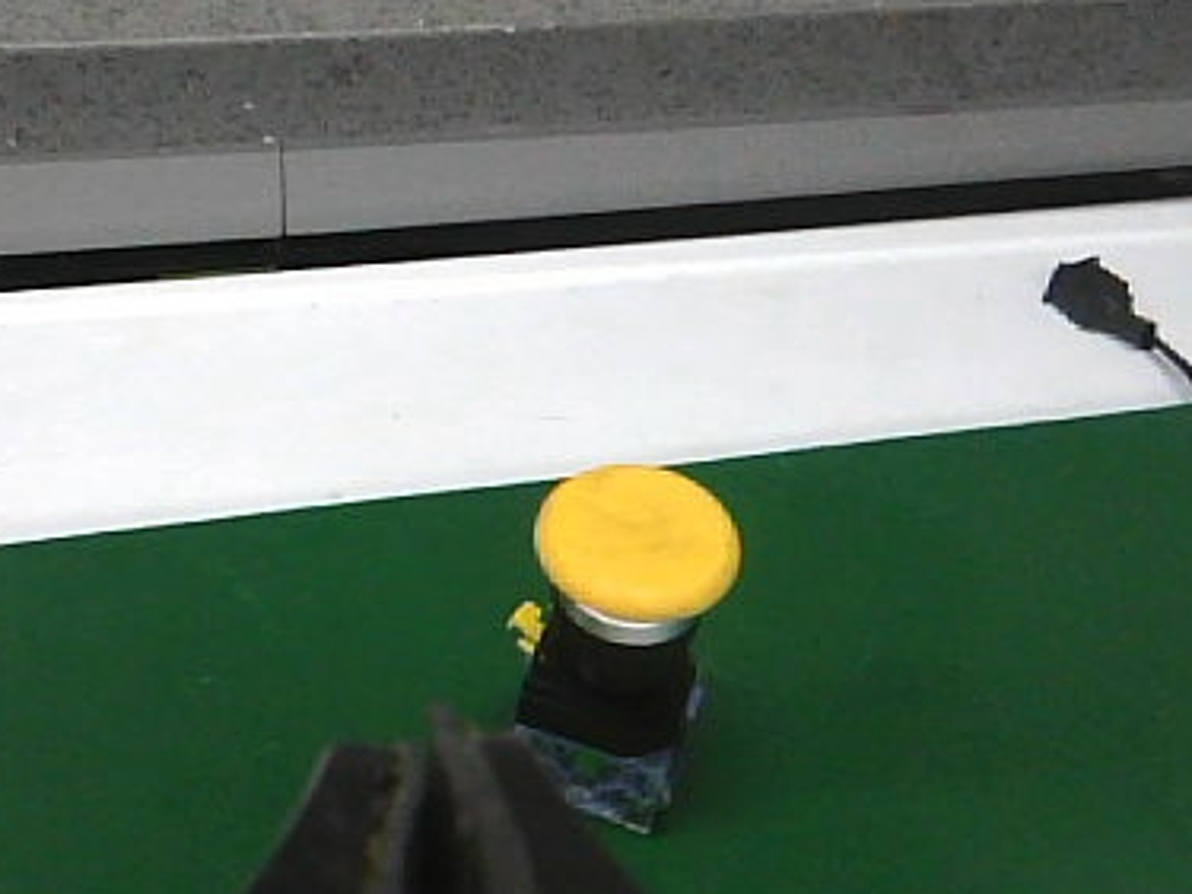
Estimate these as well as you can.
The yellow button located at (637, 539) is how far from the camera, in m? Close to 0.282 m.
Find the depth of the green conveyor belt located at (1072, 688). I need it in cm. About 36.1 cm from the camera.
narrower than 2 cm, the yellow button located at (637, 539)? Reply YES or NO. NO
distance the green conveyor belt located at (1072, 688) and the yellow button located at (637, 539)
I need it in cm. They're about 14.2 cm apart.
